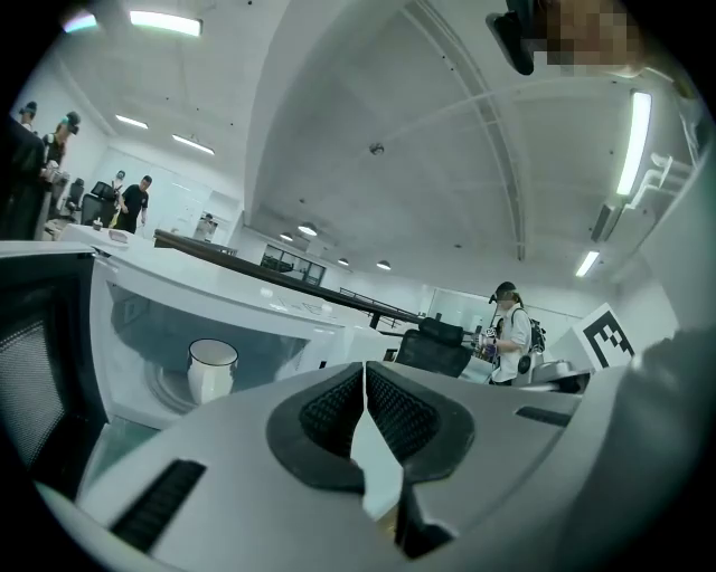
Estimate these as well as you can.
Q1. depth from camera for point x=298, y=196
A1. I'd estimate 151.0 inches.

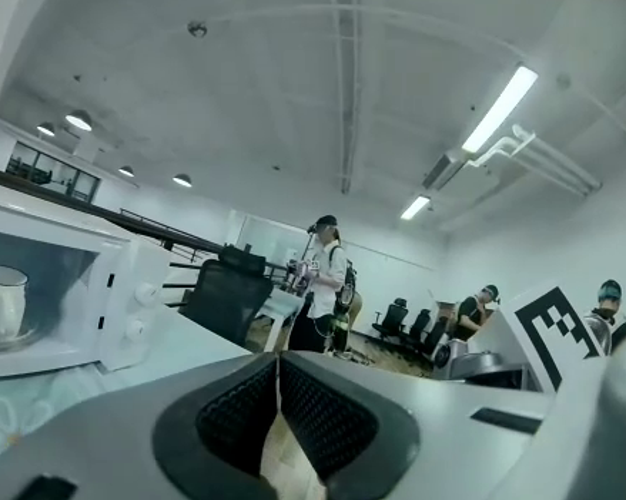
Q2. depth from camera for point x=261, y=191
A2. I'd estimate 206.6 inches.

